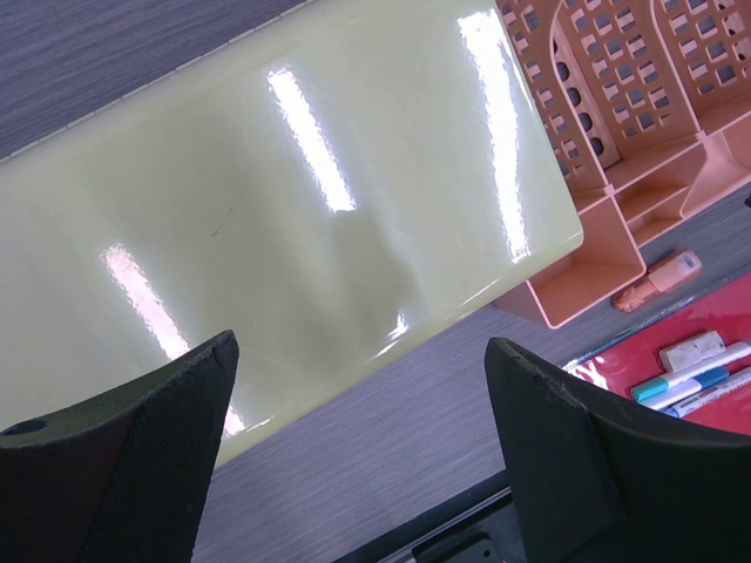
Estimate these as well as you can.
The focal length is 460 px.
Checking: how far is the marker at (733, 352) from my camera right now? 41.2cm.
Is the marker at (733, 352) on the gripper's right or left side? Right.
